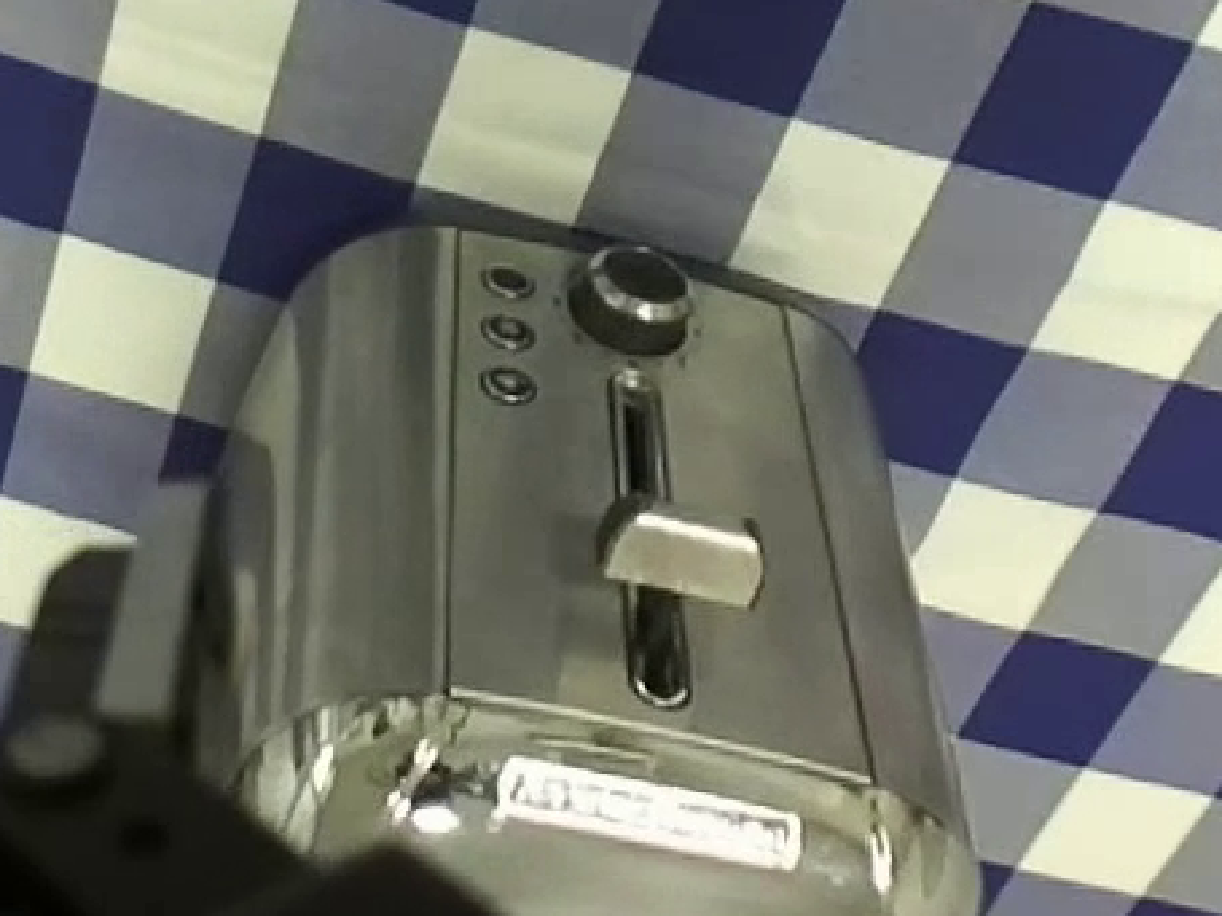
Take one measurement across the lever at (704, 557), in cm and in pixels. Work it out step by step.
Physical size ≈ 3.2 cm
Opposite edges: (600, 534), (762, 570)
Apparent size = sqrt((762 - 600)^2 + (570 - 534)^2) = 166 px
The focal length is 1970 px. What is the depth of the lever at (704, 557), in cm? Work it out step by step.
Distance = focal length * physical size / apparent size = 1970 * 3.2 / 166 = 38.0 cm
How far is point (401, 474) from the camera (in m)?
0.41
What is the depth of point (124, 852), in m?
0.11
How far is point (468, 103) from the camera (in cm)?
47.4
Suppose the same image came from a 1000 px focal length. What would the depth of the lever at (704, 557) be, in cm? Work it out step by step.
Distance = focal length * physical size / apparent size = 1000 * 3.2 / 166 = 19.3 cm
